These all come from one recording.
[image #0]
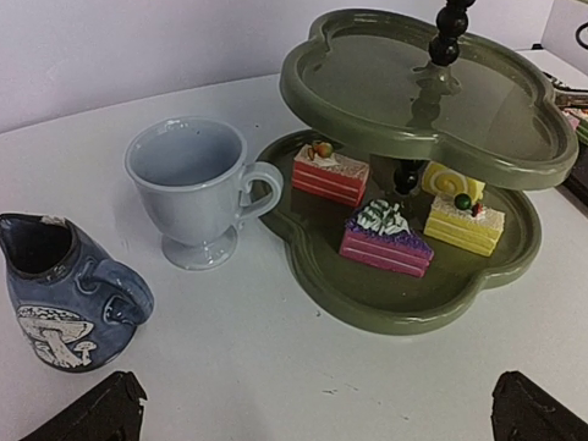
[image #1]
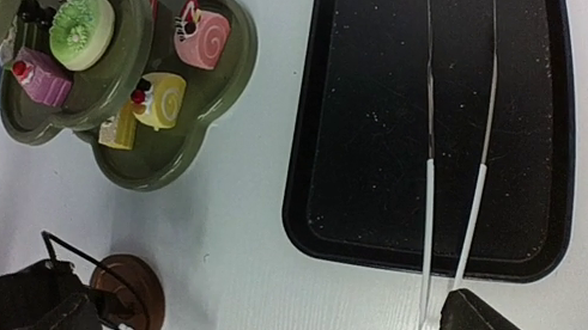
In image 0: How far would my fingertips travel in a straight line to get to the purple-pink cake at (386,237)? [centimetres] ~23.4 cm.
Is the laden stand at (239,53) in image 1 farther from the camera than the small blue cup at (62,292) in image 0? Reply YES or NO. YES.
